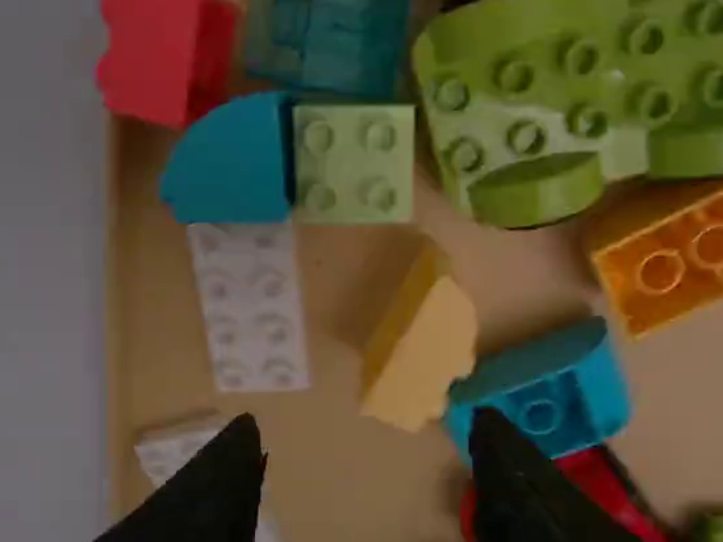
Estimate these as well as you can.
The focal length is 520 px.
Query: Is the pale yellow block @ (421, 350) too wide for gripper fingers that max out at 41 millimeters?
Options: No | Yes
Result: No
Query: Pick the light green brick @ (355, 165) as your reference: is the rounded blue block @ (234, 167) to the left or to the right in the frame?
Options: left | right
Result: left
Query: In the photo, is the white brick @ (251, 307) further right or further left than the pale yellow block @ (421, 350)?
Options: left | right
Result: left
